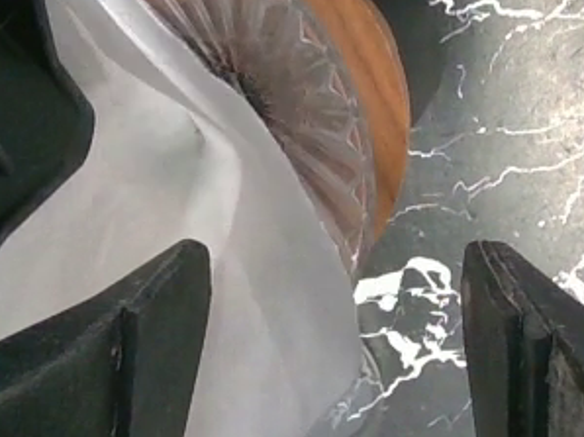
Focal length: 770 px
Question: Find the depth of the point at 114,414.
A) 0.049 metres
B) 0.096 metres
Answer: B)

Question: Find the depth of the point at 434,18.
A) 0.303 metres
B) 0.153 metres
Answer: A)

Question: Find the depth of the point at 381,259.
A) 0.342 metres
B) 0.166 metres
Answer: A)

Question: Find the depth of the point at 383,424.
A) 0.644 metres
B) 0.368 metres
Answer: B)

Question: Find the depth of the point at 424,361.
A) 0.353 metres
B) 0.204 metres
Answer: A)

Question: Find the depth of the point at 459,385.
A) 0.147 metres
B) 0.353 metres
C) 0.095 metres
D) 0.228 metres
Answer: B)

